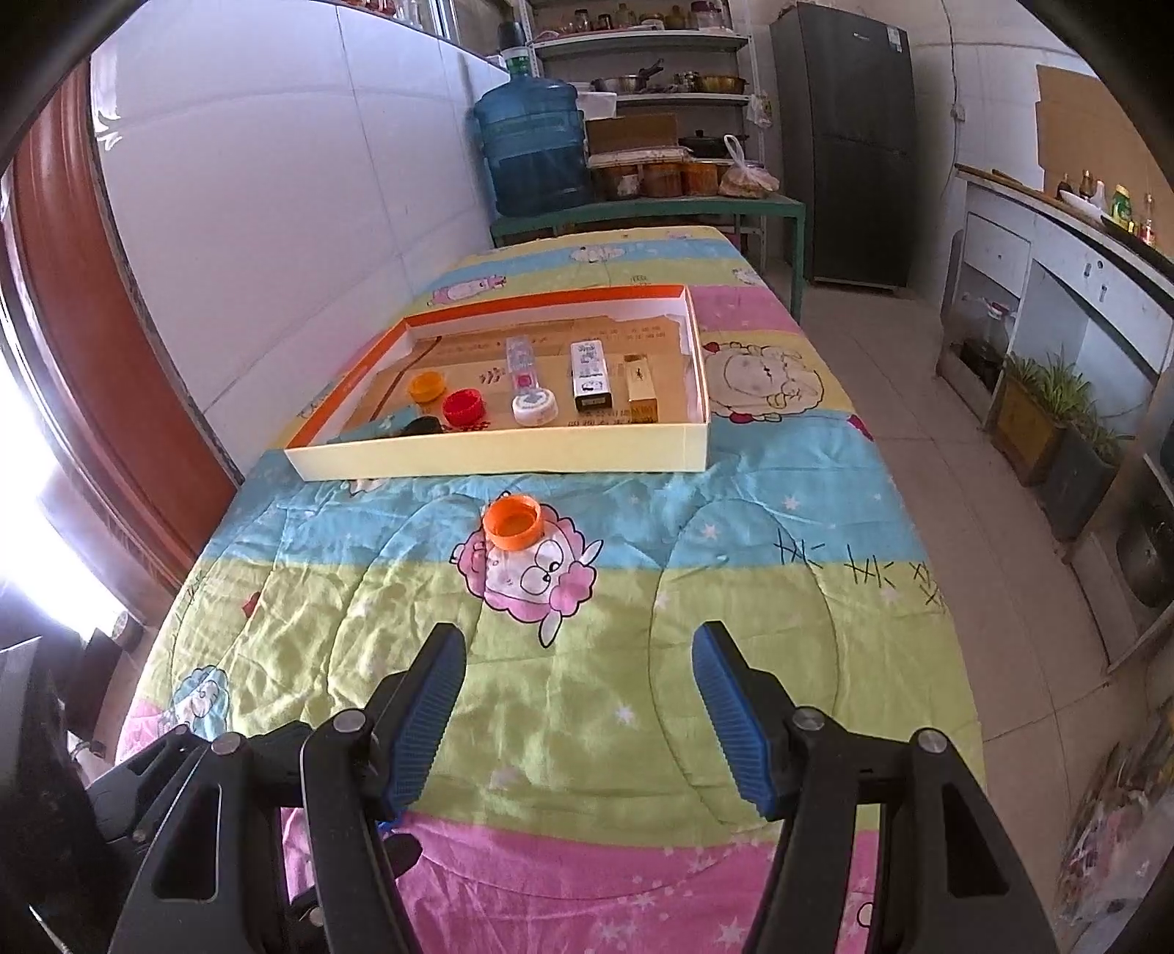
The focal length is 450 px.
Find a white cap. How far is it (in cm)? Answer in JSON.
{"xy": [536, 409], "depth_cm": 29.6}
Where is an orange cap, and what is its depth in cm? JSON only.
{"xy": [511, 525], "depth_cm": 24.2}
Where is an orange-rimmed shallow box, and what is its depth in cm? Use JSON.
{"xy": [458, 343], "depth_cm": 42.5}
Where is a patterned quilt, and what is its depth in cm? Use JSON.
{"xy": [580, 816], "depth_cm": 13.9}
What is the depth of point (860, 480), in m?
0.230
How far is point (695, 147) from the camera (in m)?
1.568
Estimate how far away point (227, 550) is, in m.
0.272
